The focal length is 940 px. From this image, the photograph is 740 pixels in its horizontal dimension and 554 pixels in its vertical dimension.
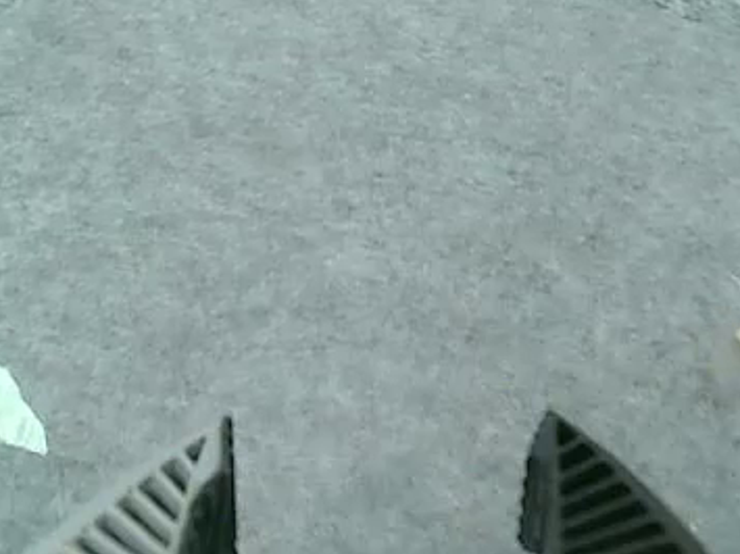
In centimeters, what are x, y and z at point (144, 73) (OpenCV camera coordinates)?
(-7.1, -6.4, 29.3)

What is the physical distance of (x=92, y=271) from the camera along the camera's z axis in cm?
24.2

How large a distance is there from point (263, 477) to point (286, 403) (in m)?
0.021

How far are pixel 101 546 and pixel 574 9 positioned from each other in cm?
29.4

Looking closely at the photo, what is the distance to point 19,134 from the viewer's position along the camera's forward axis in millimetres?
269

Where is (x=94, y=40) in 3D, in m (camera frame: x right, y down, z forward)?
(-0.088, -0.076, 0.300)

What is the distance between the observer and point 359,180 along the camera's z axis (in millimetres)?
276

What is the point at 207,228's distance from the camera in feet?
0.843

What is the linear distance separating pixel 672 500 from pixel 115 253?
5.98 inches

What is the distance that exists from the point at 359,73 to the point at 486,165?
54 millimetres

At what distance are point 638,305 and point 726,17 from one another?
0.148m

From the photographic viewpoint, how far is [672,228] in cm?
28.1

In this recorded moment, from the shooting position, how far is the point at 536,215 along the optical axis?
0.277 meters

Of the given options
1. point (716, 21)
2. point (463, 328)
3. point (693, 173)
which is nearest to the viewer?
point (463, 328)

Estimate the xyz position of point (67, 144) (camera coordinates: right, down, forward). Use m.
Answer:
(-0.088, -0.038, 0.269)

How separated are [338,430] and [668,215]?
12.5cm

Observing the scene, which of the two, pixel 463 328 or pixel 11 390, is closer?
pixel 11 390

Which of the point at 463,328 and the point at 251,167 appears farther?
the point at 251,167

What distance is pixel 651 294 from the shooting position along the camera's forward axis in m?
0.264

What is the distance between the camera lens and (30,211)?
25.2 cm

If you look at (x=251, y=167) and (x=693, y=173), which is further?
(x=693, y=173)

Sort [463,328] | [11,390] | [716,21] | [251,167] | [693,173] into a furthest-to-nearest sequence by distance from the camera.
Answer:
1. [716,21]
2. [693,173]
3. [251,167]
4. [463,328]
5. [11,390]

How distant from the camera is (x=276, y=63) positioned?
0.304 m
